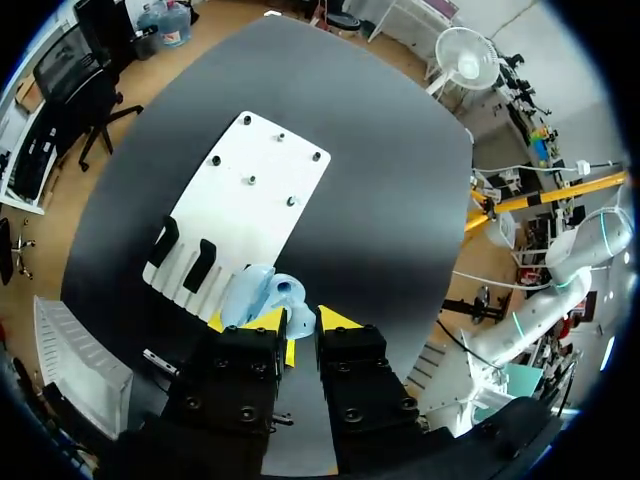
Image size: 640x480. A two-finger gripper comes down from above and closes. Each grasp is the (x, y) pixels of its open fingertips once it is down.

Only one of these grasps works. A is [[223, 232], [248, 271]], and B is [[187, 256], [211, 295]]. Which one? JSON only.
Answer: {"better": "B", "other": "slips"}

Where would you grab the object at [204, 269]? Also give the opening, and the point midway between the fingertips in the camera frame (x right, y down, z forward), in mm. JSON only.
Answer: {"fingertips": [[189, 258], [218, 275]], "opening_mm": 44, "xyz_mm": [-132, 43, 244]}

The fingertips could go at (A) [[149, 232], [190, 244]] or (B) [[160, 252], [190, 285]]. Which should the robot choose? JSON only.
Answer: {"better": "A", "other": "finger_hits_object"}

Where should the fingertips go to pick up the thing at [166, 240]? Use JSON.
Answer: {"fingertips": [[156, 234], [179, 251]]}

